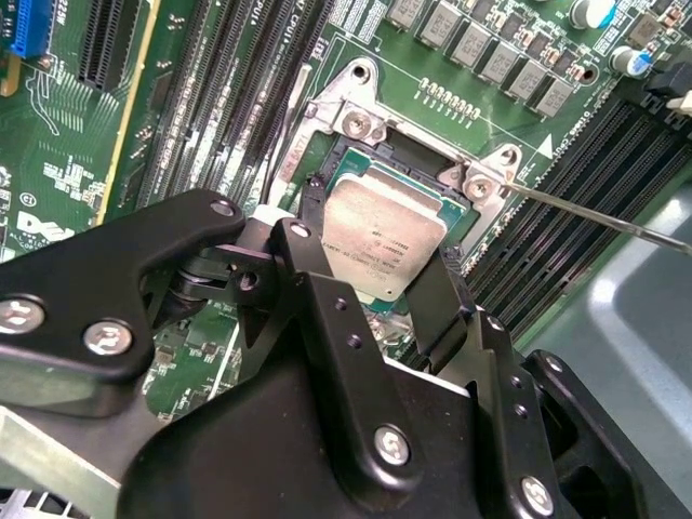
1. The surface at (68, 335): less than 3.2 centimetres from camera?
No.
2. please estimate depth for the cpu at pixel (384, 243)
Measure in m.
0.148 metres.
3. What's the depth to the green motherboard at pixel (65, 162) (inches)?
5.5 inches.
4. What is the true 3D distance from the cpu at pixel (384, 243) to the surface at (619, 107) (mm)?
83 millimetres.
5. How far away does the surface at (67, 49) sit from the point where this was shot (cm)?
12.2 centimetres.
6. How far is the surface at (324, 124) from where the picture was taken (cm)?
13.4 centimetres.
